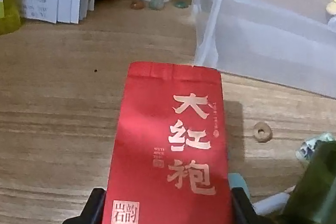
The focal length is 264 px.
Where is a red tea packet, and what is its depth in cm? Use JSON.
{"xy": [168, 193], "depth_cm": 10.6}
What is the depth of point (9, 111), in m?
0.17
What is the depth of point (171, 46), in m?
0.26
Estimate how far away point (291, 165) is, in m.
0.17
